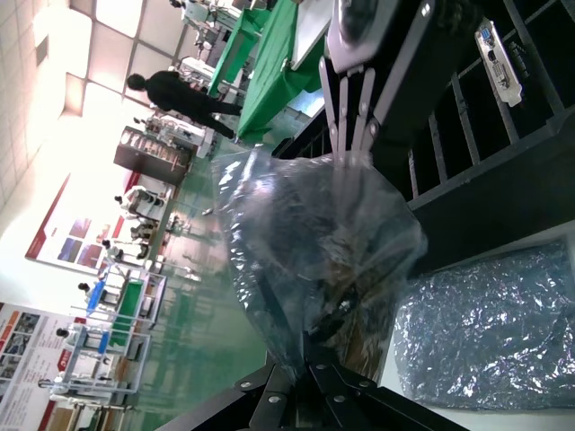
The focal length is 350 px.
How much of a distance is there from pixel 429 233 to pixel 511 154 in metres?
0.138

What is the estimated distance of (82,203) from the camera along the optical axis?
7068 millimetres

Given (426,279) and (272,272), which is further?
(426,279)

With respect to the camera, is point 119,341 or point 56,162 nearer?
point 119,341

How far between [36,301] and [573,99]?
7696mm

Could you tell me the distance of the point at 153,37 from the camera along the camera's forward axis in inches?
255.59

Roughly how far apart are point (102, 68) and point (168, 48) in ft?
4.592

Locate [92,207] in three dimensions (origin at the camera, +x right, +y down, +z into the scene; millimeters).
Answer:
(-3901, -122, 7111)

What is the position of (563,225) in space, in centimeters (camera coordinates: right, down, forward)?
(28.9, 1.2, 36.1)

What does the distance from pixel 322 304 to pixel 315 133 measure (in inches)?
21.36

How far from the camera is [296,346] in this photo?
0.136 metres

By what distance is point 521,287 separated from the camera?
1.213 feet

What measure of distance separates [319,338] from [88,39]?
7932mm

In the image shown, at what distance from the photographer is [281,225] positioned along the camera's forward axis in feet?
0.510

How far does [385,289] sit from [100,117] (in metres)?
8.715

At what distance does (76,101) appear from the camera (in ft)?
23.724

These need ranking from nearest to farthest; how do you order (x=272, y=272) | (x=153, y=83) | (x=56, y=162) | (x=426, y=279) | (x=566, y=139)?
(x=272, y=272) < (x=566, y=139) < (x=426, y=279) < (x=153, y=83) < (x=56, y=162)

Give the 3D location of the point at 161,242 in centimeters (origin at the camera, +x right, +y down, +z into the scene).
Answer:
(-242.3, 56.8, 688.7)

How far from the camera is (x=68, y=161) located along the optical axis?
7.187 m

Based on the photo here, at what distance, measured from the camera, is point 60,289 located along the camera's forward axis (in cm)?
644.0

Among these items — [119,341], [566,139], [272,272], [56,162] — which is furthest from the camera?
[56,162]

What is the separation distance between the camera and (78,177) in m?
7.205

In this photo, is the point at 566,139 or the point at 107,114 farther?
the point at 107,114
